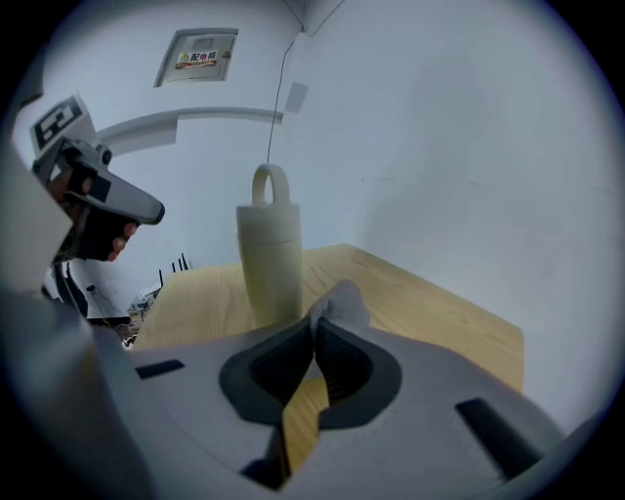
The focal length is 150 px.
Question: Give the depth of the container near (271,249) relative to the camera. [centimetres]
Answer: 11.5 cm.

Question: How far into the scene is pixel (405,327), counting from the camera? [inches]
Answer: 7.7 in.

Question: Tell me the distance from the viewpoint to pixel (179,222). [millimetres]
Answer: 706 mm.

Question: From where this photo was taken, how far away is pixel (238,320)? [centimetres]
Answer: 20.7 cm.

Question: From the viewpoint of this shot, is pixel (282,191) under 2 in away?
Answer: Nope.

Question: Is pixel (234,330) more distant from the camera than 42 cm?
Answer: Nope.

